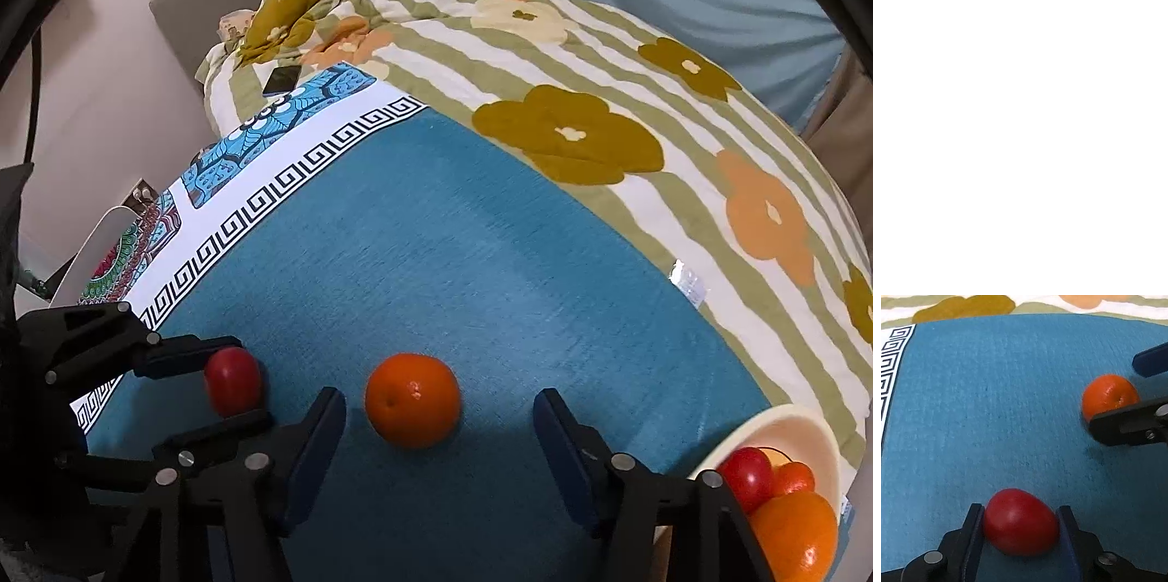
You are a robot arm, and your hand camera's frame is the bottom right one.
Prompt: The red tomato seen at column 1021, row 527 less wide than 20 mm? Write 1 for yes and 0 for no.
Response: 0

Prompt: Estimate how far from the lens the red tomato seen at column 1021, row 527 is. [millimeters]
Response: 99

